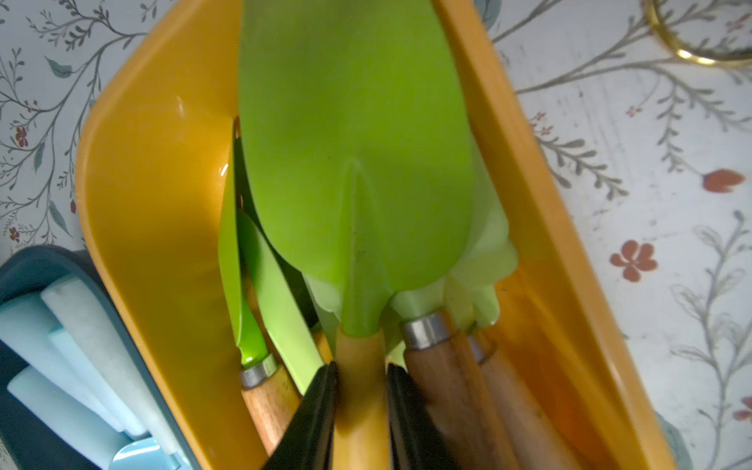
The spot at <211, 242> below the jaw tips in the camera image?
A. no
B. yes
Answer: A. no
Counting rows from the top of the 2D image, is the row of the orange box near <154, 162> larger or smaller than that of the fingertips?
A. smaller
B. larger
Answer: A. smaller
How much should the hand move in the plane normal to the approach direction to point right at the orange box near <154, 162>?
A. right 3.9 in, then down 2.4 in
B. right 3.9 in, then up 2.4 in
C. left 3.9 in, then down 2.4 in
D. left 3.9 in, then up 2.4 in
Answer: D. left 3.9 in, then up 2.4 in
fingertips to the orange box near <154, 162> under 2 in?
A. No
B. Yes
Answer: A. No
